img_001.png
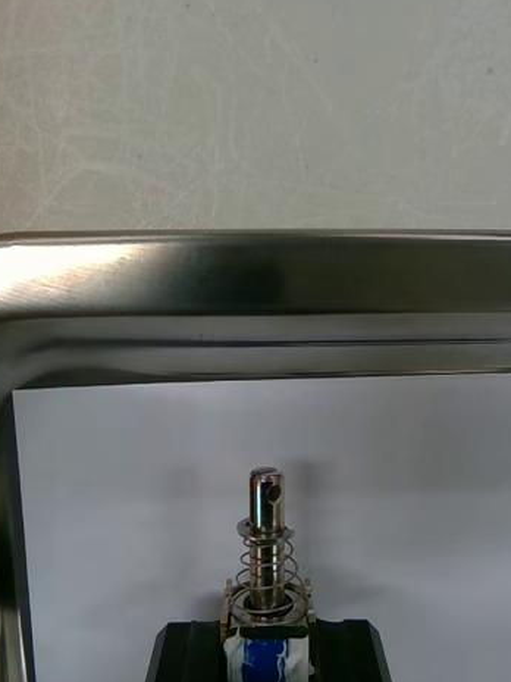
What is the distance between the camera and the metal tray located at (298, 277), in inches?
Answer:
3.2
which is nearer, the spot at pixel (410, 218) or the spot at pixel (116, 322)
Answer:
spot at pixel (116, 322)
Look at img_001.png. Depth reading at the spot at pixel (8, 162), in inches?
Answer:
4.2
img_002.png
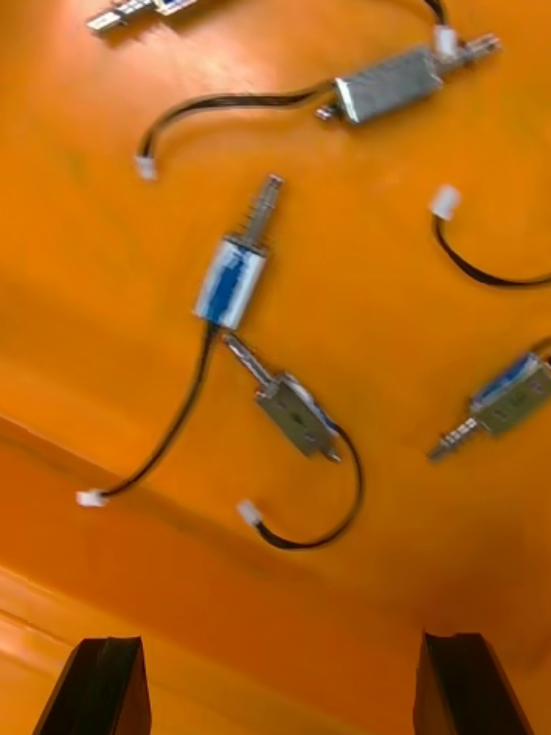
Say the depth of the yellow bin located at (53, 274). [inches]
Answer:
8.6
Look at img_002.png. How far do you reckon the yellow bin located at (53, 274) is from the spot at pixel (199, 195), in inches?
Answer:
2.4
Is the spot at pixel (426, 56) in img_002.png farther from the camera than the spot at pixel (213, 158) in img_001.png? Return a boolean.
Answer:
True
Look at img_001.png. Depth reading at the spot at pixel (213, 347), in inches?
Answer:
3.8
